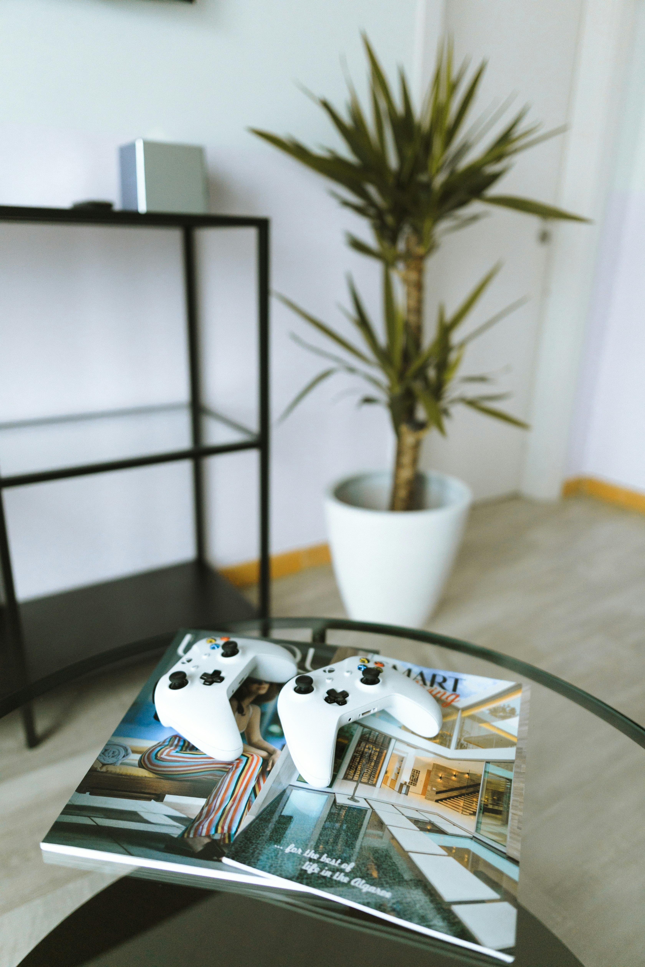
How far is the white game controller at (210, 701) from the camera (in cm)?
80.0
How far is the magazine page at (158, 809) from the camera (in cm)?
68.0
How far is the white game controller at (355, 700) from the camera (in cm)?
78.1
